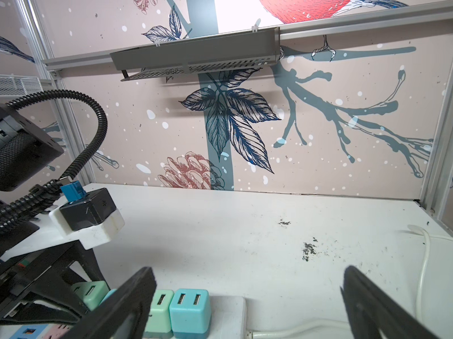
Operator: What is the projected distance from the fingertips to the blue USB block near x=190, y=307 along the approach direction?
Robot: 5.8 cm
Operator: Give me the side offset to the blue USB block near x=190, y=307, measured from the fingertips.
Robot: left: 6.2 cm
